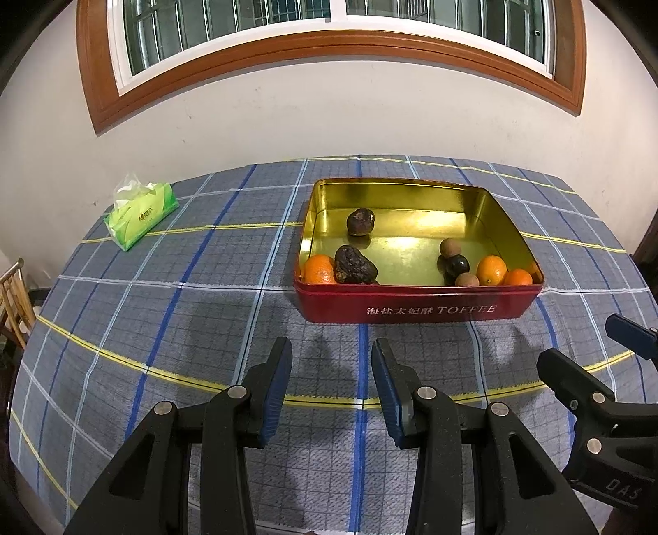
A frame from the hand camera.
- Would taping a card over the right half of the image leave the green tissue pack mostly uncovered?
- yes
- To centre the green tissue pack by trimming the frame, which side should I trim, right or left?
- right
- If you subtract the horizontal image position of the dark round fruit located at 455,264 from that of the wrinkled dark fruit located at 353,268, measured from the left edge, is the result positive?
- no
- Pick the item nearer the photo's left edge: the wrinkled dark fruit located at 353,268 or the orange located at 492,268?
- the wrinkled dark fruit
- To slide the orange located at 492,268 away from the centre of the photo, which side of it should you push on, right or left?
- left
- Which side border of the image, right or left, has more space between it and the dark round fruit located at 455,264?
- left
